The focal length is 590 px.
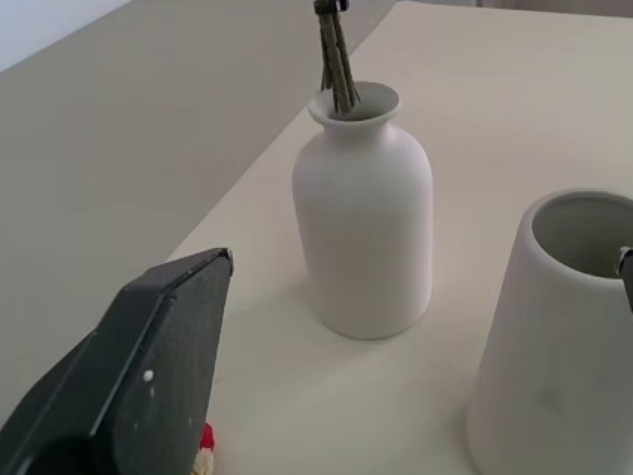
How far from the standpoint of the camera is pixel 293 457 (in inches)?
11.75

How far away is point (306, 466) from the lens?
0.294 meters

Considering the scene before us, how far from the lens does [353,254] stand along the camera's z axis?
1.016ft

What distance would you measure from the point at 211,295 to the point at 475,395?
8.04 inches

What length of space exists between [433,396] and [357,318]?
0.060 metres

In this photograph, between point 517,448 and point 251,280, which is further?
point 251,280

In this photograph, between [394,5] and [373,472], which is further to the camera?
[394,5]

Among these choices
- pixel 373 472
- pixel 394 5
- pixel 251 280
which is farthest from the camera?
pixel 394 5

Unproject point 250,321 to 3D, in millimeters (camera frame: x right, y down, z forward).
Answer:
(-40, 52, 372)

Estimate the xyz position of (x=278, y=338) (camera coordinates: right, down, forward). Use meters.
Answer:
(-0.022, 0.061, 0.360)

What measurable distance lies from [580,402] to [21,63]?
747 mm

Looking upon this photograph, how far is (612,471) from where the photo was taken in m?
0.241

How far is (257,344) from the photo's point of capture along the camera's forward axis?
35.8cm

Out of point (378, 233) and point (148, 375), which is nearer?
point (148, 375)

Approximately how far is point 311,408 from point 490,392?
0.109 meters

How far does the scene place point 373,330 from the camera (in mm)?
344

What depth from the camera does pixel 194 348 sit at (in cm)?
8.3

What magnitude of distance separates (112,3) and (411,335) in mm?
716

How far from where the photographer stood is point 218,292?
95 mm

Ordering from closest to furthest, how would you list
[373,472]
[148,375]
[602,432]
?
[148,375] → [602,432] → [373,472]

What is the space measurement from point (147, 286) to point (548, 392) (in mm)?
184

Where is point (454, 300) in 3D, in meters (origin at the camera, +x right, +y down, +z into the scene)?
(0.087, 0.040, 0.364)

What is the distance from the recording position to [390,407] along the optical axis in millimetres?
314
